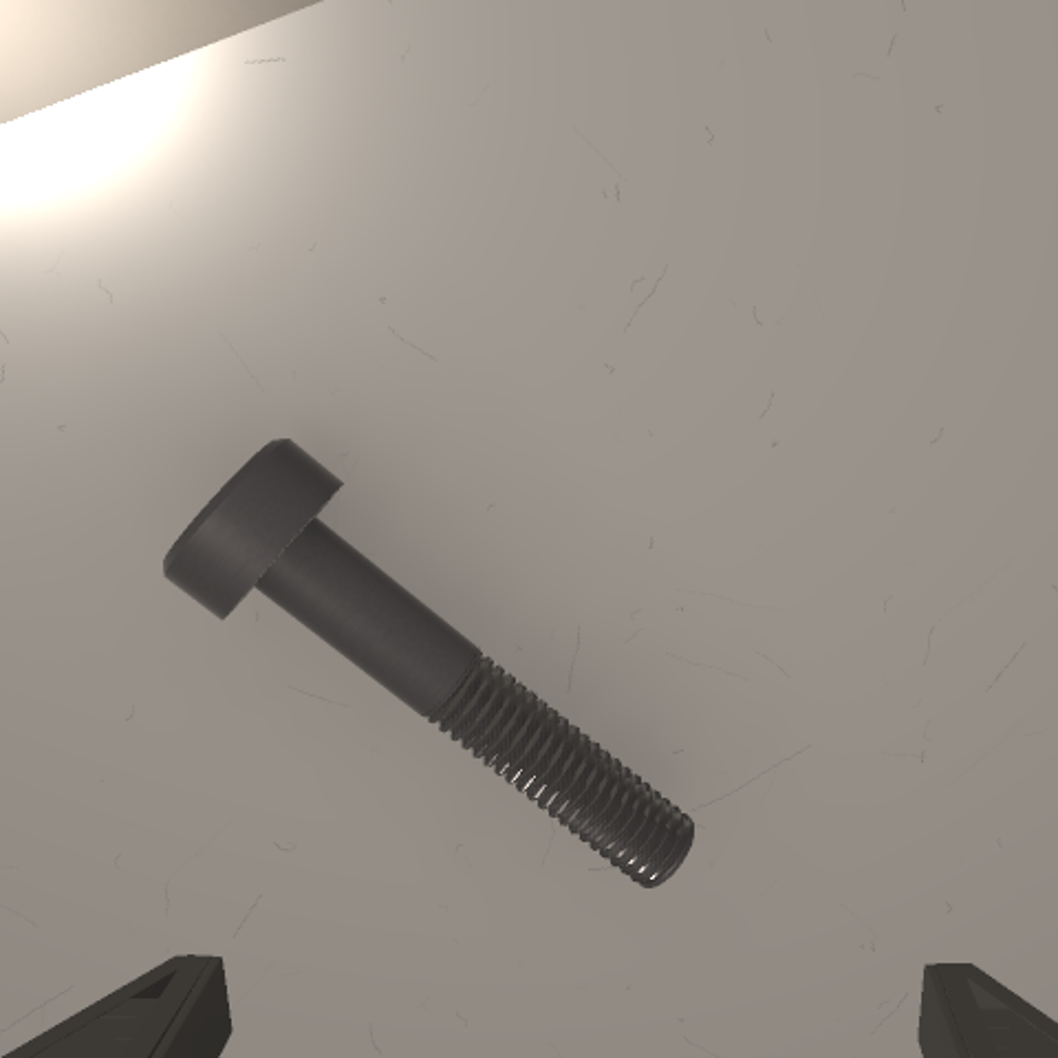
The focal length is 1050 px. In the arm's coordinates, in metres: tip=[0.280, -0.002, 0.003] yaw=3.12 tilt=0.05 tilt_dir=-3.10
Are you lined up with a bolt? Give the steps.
Bolt: at (415, 655)
Where the gripper would land: (584, 704)
Offset right in the image ≈ -0.028 m
Offset up in the image ≈ 0.020 m
Image right, in the arm's axes = (cos(yaw), sin(yaw)) = (cos(3.12), sin(3.12)) = (-1.000, 0.022)
Image up, in the arm's axes = (-sin(yaw), cos(yaw)) = (-0.022, -1.000)
Move = offset right · image right + offset up · image up = -0.028 · (-1.000, 0.022) + 0.020 · (-0.022, -1.000) = (0.028, -0.021) m
Goal = tip + move = (0.280, -0.002) + (0.028, -0.021) = (0.308, -0.023) m
Length of the move = √(0.028² + (-0.021)²) = 0.035 m
Lined up (within 0.02 m)? 0.035 ≥ 0.02, so no
